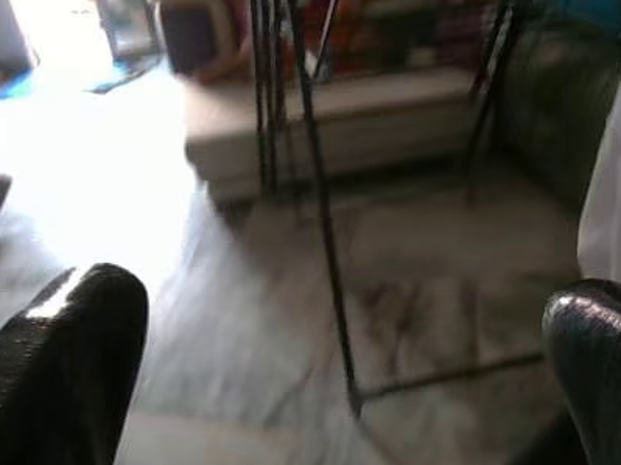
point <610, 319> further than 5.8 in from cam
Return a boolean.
false
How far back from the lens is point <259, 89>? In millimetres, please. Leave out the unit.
1387
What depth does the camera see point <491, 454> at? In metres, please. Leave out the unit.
0.962
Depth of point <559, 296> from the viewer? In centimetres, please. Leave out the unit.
9.7
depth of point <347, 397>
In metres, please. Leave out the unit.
1.091
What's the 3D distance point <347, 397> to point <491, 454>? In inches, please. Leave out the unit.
10.1
